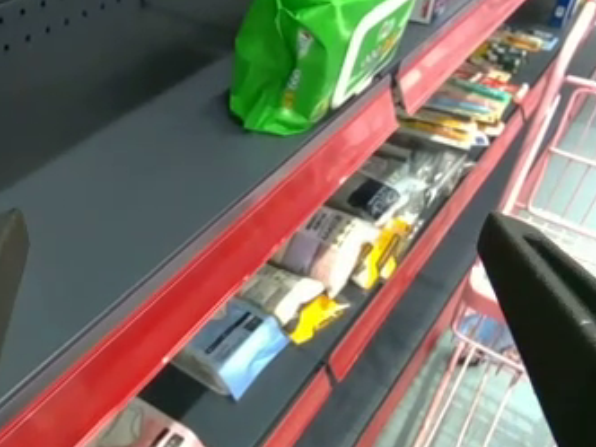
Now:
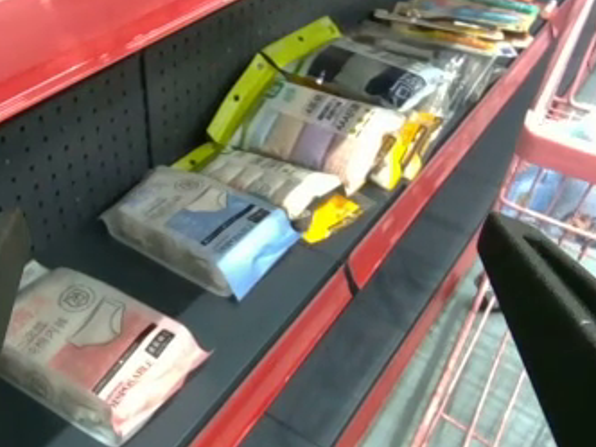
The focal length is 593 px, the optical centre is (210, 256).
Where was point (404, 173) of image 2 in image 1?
[381, 273]
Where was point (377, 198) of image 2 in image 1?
[356, 298]
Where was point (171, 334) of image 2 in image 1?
[181, 438]
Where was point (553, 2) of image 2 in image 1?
[525, 86]
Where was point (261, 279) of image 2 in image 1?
[255, 378]
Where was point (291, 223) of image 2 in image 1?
[281, 328]
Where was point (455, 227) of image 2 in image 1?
[437, 285]
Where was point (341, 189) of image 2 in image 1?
[325, 293]
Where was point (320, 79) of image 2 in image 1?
hidden
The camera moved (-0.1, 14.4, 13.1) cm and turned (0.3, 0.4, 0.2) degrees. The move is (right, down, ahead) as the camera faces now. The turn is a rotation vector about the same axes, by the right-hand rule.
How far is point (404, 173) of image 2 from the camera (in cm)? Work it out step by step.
Same point in image 1: (381, 273)
Lens distortion: small
Corrected for the turn = (381, 273) rotated by (-0.3, -0.4, -0.2) degrees = (377, 275)
Parallax in y = 275 - 173 = 102 px
Pixels from centre = 275 - 256 = 19 px
Depth = (focal length * move down - pixels from centre * move ahead) / parallax = (593 * 14.4 - 19 * 13.1) / 102 = (8539.2 - 248.9) / 102 = 8290.3 / 102 = 81.3 cm
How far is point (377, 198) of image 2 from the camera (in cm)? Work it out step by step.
Same point in image 1: (356, 298)
Lens distortion: small
Corrected for the turn = (356, 298) rotated by (-0.3, -0.4, -0.2) degrees = (352, 301)
Parallax in y = 301 - 198 = 103 px
Pixels from centre = 301 - 256 = 45 px
Depth = (focal length * move down - pixels from centre * move ahead) / parallax = (593 * 14.4 - 45 * 13.1) / 103 = (8539.2 - 589.5) / 103 = 7949.7 / 103 = 77.2 cm
